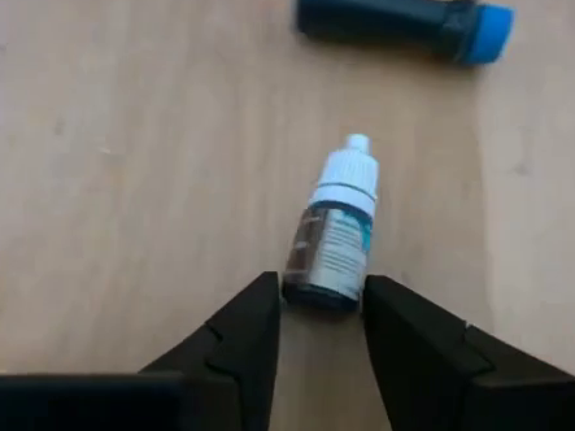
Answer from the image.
What's the depth to the small dropper bottle located at column 335, row 246 in cm? 9.8 centimetres
For this image, determine the depth of the spot at column 571, row 217. (Unit: cm) 11.9 centimetres
Checking: how far is the spot at column 562, row 329 from my camera right now in cm? 10.8 centimetres
How far off is the spot at column 47, row 59 from whoever took this picture in cm? 14.6 centimetres
